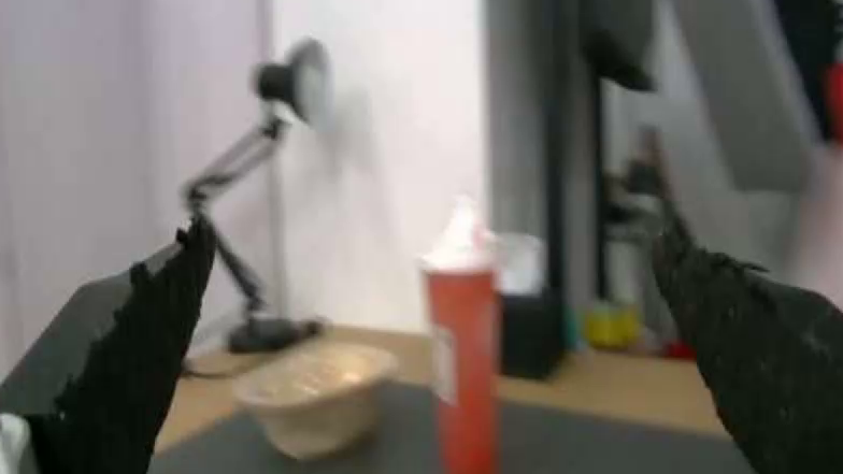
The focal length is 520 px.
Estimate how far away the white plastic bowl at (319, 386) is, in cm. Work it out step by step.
True span ~ 13.3 cm
Edge pixels: (302, 348), (346, 445)
Span in the image = sqrt((346 - 302)**2 + (445 - 348)**2) = 107 px
Distance = focal length * true span / span in the image = 520 * 13.3 / 107 = 64.6 cm
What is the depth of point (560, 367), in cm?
86.1
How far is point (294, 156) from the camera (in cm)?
124.3
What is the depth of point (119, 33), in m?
1.306
